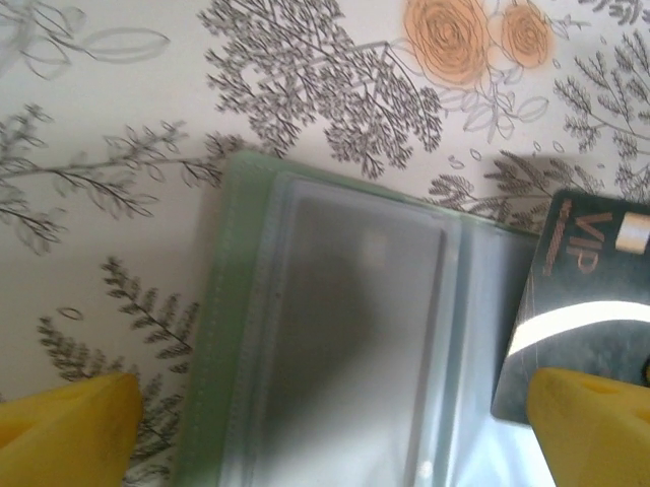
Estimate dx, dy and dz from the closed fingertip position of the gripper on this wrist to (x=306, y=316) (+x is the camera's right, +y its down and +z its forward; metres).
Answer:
(-0.008, -0.013, 0.024)

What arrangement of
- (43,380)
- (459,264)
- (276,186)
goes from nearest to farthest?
(43,380) < (276,186) < (459,264)

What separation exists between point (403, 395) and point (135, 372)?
0.08m

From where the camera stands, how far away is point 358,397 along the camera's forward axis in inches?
4.82

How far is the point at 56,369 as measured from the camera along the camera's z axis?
9.4 cm

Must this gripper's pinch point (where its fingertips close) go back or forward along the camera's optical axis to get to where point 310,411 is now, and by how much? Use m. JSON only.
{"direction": "forward", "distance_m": 0.023}

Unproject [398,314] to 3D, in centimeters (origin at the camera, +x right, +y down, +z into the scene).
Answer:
(2.3, 2.3, 12.9)

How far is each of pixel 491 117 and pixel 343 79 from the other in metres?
0.06

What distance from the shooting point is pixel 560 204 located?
5.12 inches

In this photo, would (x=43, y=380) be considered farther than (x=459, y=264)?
No

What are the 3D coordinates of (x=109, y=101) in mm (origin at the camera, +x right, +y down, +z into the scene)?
(-56, -37, 101)

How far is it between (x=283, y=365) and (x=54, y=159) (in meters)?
0.08

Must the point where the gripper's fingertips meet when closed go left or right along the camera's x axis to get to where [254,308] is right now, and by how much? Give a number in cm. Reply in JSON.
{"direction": "left", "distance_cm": 2.3}

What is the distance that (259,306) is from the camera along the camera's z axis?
0.373 ft

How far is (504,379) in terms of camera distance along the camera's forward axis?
14.0cm

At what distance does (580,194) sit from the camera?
129 millimetres

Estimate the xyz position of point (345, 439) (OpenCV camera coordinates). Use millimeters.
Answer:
(5, 60, 121)

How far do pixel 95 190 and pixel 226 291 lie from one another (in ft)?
0.14

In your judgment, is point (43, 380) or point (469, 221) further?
point (469, 221)

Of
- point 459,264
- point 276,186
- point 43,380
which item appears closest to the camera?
point 43,380

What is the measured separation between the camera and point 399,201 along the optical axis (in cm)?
13.4

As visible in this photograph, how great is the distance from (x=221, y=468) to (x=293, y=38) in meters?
0.13

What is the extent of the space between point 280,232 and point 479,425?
9.9 cm

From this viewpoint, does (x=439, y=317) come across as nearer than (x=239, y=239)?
No

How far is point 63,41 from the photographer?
9.7 cm

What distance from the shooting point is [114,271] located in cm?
10.0

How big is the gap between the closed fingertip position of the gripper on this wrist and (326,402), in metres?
0.03
